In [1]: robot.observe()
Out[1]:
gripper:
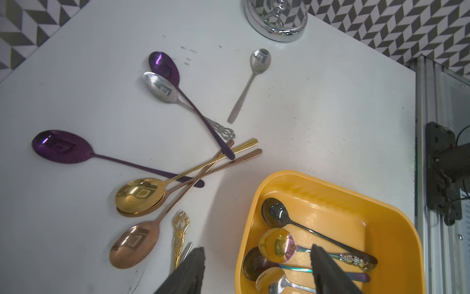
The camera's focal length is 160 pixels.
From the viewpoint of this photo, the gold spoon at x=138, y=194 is eight inches away.
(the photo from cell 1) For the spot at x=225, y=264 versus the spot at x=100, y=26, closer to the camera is the spot at x=225, y=264.
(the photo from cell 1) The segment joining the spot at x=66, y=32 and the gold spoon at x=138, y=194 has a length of twelve inches.
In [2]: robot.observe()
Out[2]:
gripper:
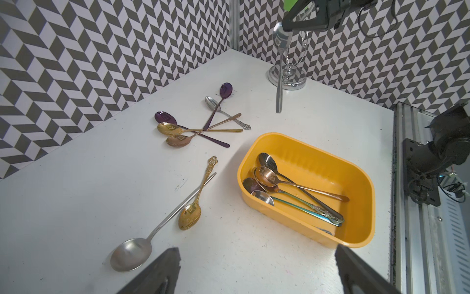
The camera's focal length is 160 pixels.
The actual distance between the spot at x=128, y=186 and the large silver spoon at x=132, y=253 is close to five inches.
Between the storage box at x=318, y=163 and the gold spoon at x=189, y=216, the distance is eleven inches.
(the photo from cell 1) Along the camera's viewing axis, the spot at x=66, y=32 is eleven inches out.
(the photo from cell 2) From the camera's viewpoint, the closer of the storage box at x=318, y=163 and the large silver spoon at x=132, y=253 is the large silver spoon.
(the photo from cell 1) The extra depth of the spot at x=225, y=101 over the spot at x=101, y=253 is four inches.
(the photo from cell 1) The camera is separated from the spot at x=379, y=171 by thirteen inches.
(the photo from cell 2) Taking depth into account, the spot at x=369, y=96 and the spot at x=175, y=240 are thirty-one inches apart.
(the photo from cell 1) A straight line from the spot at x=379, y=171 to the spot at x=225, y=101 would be thirteen inches long.
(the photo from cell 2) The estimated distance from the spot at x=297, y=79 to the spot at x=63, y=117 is twenty-six inches.
